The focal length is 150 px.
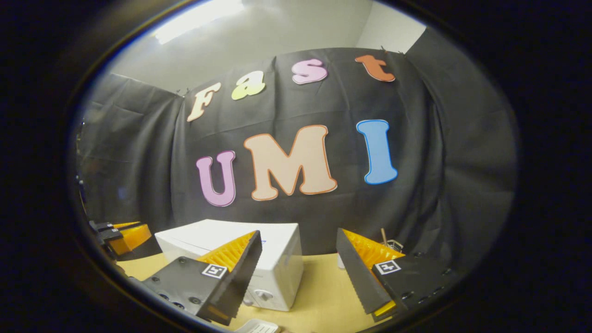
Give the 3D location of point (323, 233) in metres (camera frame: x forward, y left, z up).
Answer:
(0.560, -0.112, -0.299)

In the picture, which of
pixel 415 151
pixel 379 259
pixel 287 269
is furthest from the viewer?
pixel 415 151

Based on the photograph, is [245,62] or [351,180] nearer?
[351,180]

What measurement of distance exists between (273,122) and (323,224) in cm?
53.6

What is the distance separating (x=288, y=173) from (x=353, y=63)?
0.78 m

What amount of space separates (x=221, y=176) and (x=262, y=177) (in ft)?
0.78

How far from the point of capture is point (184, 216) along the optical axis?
72.9 cm

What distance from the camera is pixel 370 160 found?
0.54 metres

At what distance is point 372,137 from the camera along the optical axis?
0.54 metres

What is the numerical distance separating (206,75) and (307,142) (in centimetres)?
115.4

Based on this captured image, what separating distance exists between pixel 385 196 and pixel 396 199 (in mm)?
60

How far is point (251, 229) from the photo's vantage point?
436 millimetres

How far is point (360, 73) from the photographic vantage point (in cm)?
56.5

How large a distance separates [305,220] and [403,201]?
1.422 ft

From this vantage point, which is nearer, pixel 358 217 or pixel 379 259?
pixel 379 259

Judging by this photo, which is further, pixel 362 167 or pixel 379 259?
pixel 362 167

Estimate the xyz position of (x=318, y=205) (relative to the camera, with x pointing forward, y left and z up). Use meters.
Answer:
(0.570, -0.087, -0.158)

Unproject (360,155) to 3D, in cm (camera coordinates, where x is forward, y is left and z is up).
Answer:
(55.1, -25.2, 6.4)

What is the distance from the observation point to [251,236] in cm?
12.6

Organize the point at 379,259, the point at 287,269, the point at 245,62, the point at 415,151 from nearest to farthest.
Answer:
the point at 379,259 < the point at 287,269 < the point at 415,151 < the point at 245,62

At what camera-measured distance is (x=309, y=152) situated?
0.59 m

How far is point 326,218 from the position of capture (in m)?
0.56

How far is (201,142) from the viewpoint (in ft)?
2.38
